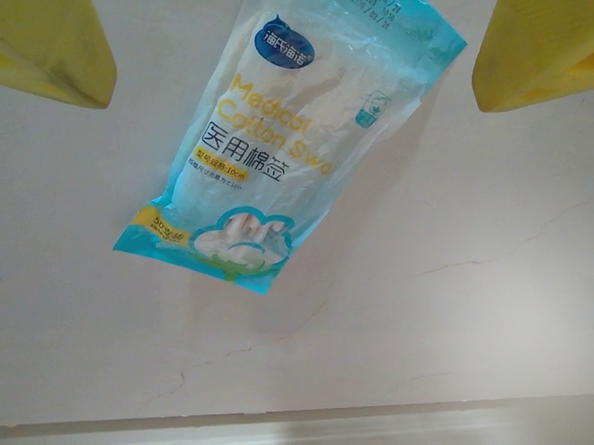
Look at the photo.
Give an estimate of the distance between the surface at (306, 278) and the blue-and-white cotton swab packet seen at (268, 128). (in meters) Roughly 0.121 m in a straight line.
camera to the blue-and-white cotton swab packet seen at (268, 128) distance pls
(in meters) Approximately 0.163 m.
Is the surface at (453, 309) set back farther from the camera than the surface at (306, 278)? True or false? True.
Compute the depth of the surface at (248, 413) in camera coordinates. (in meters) Maybe 0.383 m.
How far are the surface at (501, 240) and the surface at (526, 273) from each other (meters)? Around 0.055 m.
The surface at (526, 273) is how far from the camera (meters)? 0.284 m.
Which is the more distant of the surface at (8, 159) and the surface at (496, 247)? The surface at (496, 247) sits farther back.
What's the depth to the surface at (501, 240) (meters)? It's roughly 0.254 m from the lens.
